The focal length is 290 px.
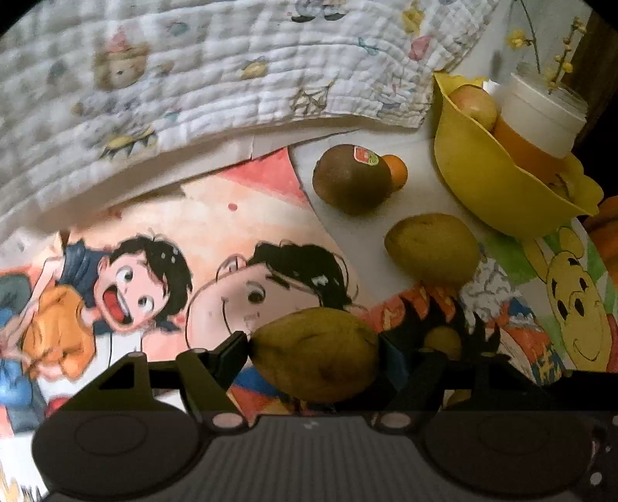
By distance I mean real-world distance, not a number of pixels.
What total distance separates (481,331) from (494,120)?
0.640ft

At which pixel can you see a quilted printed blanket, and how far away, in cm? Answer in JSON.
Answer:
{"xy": [212, 78], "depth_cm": 12.9}

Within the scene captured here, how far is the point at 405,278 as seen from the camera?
0.215 meters

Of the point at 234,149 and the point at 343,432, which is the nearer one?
the point at 343,432

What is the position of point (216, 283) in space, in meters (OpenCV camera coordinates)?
(-0.067, 0.010, 0.192)

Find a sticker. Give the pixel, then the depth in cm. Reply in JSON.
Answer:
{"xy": [366, 156], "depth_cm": 20.9}

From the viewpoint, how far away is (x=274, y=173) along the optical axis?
0.750 feet

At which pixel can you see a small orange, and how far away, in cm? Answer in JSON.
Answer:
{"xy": [397, 170], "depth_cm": 24.1}

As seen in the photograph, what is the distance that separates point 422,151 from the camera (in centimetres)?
29.2

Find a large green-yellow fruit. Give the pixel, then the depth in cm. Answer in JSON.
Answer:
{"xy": [314, 353], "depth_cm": 12.6}

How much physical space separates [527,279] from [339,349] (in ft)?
0.768

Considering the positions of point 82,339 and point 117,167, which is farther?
point 82,339

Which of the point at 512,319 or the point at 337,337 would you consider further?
the point at 512,319

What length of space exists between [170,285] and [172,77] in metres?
0.137

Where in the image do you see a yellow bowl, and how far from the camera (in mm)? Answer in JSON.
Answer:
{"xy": [486, 185], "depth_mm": 207}

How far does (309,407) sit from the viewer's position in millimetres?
158

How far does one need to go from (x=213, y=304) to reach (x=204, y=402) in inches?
4.90

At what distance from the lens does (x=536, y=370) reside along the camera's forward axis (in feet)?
0.583

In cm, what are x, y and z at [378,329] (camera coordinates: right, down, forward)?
(4.5, 4.2, 18.9)

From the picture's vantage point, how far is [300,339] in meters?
0.129

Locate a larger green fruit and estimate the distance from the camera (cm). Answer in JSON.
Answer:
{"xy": [432, 247], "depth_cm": 18.3}

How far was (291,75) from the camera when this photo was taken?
0.499ft

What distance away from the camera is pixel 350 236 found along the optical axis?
227mm
